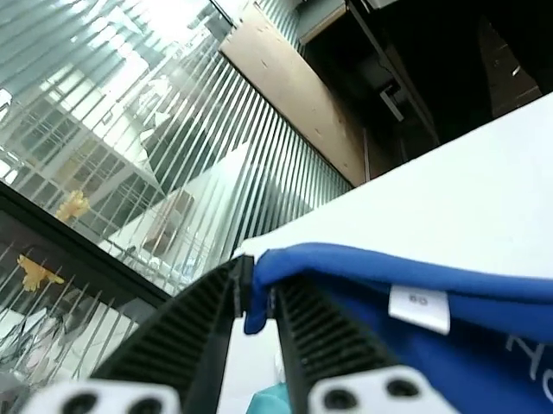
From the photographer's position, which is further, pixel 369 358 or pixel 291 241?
pixel 291 241

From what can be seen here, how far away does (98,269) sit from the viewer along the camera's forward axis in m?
0.618

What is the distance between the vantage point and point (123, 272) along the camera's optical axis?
637 millimetres

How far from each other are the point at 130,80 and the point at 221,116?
297mm

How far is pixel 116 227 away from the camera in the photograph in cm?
76.6

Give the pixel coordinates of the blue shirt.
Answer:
(406,293)

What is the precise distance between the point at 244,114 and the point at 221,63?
22.0 cm

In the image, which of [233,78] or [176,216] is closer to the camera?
[176,216]

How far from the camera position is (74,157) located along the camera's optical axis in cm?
77.9

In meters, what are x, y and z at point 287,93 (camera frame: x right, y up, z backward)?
(0.048, 0.468, -1.608)

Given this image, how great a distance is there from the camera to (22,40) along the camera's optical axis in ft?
2.725

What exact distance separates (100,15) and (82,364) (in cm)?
89.2

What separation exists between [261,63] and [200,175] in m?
0.764

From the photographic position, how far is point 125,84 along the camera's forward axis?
3.242 ft

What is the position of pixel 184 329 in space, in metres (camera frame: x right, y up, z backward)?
(-0.022, -0.030, -0.095)

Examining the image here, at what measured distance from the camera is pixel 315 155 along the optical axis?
5.027 ft

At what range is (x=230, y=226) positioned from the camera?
0.975 metres

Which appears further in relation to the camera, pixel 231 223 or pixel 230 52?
pixel 230 52
